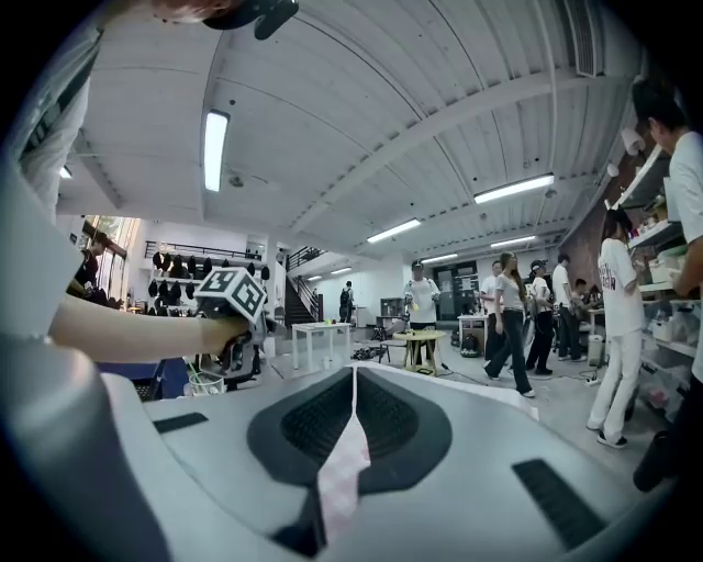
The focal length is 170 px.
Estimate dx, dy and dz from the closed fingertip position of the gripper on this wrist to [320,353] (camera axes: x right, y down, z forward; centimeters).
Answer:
(-81.8, 157.2, 356.0)

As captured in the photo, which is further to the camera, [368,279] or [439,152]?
[368,279]

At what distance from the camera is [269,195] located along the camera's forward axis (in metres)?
2.55

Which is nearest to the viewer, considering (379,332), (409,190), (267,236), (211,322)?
(211,322)

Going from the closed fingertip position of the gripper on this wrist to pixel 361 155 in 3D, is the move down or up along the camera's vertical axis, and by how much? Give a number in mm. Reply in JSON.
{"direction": "up", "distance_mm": 1762}

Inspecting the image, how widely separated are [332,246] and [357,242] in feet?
2.58

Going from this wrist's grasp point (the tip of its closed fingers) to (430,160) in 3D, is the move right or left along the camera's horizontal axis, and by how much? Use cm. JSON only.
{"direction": "right", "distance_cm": 104.7}

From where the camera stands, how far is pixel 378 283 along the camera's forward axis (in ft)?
17.61

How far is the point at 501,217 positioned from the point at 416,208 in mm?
2291

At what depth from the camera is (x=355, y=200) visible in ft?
9.53

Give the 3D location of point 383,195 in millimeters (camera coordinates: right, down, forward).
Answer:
(509, -1596, 2773)

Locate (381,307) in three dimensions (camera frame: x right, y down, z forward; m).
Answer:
(0.855, 0.777, 5.387)

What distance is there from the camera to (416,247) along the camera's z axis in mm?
5110

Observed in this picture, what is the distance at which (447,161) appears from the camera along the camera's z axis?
1871 millimetres

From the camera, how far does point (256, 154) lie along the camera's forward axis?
1652 mm

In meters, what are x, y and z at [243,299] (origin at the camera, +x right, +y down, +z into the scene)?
(-0.169, 0.022, 0.222)

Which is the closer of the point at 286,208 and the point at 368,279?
the point at 286,208

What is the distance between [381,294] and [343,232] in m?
2.32

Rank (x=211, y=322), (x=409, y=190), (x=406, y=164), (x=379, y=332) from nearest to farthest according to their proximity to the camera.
(x=211, y=322), (x=406, y=164), (x=409, y=190), (x=379, y=332)

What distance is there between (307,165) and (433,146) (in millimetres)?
1707

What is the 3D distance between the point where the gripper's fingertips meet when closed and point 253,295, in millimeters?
213

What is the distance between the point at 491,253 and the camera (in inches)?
172.80

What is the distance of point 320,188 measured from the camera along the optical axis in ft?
8.26

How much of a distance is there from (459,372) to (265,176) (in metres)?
4.17

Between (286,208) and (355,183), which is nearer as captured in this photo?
(355,183)

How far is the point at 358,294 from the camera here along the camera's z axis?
5.77 meters

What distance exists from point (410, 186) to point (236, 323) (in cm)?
303.3
